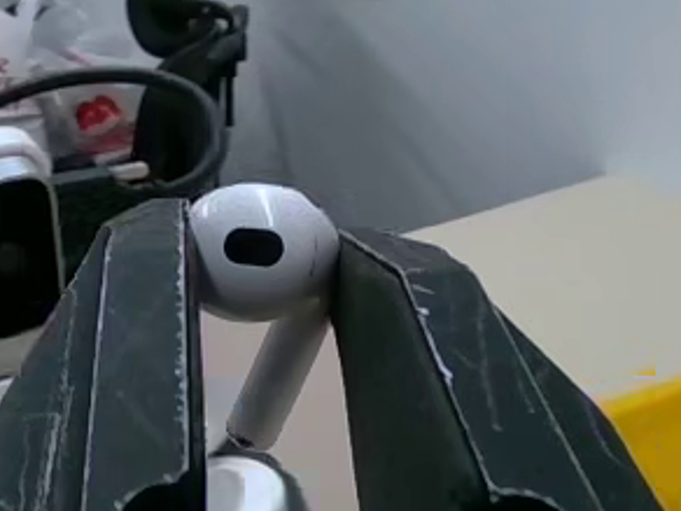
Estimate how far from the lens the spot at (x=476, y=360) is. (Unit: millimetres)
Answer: I'd say 73 millimetres.
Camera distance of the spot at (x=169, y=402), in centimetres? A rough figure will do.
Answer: Maybe 6 centimetres.
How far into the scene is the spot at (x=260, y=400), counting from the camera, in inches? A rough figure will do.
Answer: I'd say 5 inches.
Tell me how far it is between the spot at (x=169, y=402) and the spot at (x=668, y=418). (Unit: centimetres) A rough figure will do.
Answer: They're about 43 centimetres apart.
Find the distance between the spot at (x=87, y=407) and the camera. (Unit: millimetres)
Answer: That's 64 millimetres.
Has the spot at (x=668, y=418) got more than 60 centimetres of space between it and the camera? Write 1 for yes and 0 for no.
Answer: 0
